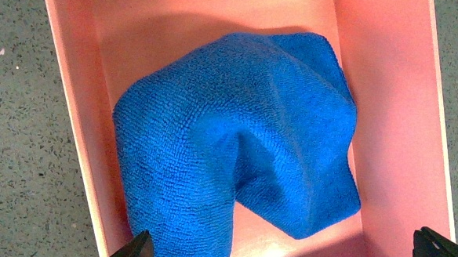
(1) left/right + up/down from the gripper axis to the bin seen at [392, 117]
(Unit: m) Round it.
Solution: right by 0.11; down by 0.02
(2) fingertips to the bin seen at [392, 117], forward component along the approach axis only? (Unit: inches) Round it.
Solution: 6
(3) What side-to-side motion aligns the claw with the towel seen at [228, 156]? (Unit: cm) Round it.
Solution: left by 2
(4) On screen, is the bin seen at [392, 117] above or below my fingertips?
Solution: above
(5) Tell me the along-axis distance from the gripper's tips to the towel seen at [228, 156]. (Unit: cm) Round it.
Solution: 10
